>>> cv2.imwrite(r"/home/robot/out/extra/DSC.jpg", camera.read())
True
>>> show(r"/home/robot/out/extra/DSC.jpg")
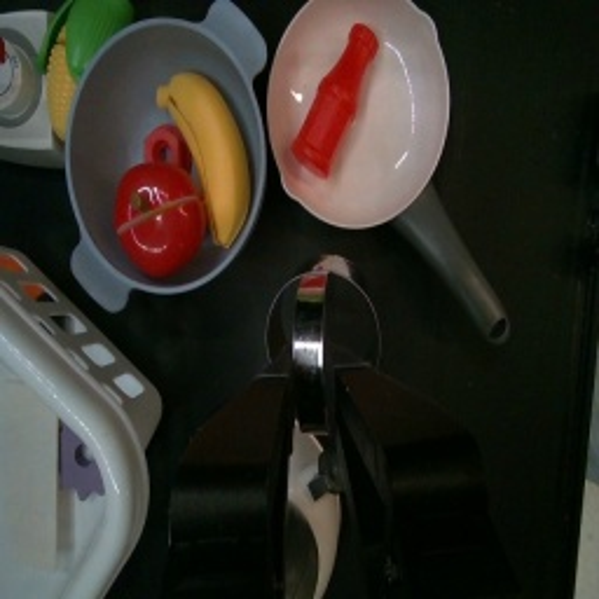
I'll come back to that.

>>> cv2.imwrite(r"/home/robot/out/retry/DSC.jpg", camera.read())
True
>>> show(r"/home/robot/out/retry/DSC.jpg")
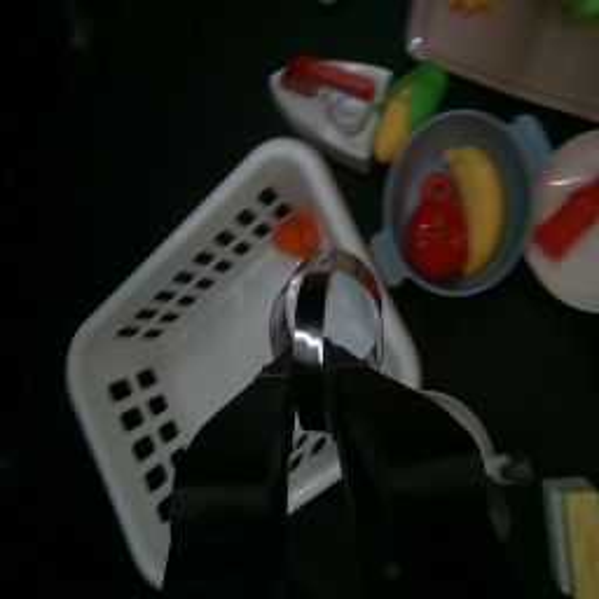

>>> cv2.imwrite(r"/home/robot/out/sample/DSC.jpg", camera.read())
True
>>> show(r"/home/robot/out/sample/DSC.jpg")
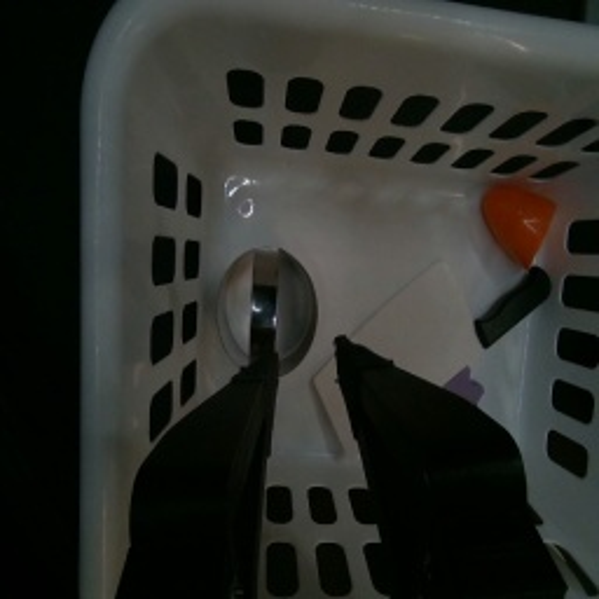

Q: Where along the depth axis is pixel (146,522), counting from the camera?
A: 69 mm
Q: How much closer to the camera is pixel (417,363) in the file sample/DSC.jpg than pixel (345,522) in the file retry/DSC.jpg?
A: 140 mm
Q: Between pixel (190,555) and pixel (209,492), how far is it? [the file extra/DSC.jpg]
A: 9 mm
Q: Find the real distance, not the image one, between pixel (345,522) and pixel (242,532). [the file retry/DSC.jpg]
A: 349 mm
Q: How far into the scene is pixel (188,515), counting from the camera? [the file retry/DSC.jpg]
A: 69 mm
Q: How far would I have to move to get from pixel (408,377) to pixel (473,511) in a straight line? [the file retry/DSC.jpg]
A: 203 mm
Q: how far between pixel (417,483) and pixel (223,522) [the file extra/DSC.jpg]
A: 38 mm
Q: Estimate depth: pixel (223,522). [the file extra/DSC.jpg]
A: 69 mm
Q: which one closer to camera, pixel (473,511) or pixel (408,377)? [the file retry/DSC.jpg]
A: pixel (473,511)
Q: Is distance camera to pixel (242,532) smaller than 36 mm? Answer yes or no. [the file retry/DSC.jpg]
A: no
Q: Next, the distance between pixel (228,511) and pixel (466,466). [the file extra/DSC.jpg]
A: 47 mm
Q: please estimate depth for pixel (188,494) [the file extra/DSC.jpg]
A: 70 mm
